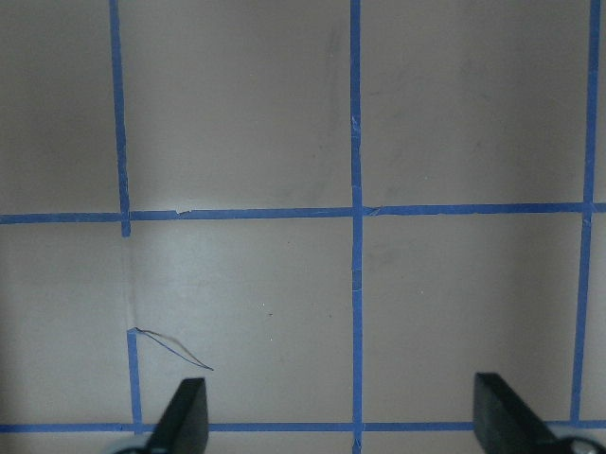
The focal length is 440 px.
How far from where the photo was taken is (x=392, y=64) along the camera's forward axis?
0.443 metres

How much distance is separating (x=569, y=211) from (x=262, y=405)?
388 mm

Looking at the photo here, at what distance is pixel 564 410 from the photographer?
48.2 centimetres

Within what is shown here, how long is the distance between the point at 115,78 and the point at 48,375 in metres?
0.336

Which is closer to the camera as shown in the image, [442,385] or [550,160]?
[550,160]

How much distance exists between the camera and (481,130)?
1.473 ft

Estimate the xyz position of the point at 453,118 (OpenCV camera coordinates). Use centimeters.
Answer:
(15.1, -11.0, 44.8)

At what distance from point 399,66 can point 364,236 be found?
17.6 centimetres

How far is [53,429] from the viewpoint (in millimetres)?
499

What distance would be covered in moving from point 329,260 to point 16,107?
36.5 cm

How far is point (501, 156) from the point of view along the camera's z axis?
45.1 centimetres

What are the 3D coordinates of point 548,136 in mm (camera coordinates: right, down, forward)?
(248, -92, 448)

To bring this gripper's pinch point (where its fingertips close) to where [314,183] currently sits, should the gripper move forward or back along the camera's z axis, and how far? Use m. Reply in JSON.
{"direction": "forward", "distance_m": 0.299}

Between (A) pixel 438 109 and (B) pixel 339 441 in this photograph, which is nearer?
(A) pixel 438 109

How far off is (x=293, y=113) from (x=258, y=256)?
0.154 metres

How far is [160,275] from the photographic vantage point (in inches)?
18.69

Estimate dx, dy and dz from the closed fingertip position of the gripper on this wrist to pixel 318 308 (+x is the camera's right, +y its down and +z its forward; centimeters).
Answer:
(0.3, 3.1, 31.5)

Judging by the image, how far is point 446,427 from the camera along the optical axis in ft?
1.600

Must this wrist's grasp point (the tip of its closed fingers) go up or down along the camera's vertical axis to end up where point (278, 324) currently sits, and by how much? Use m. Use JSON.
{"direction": "down", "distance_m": 0.049}

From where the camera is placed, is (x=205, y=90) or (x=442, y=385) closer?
(x=205, y=90)

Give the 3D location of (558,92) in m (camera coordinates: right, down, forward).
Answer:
(0.255, -0.136, 0.442)

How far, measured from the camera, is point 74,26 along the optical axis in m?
0.446

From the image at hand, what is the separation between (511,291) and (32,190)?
52.0 cm

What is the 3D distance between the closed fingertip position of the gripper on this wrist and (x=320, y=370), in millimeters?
338

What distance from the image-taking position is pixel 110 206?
46.7cm
